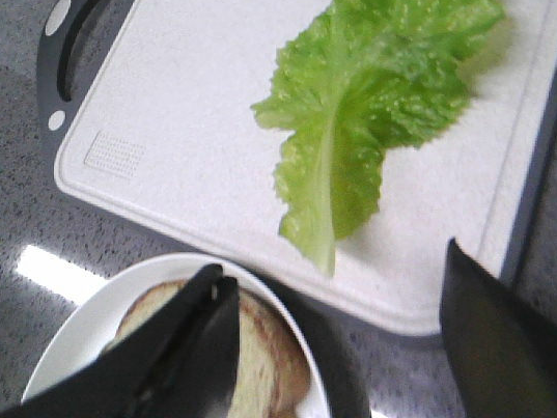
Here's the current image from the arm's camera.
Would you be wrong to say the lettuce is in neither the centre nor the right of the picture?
yes

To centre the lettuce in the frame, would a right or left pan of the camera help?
right

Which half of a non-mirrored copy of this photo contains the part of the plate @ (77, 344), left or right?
left

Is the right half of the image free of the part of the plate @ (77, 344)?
yes

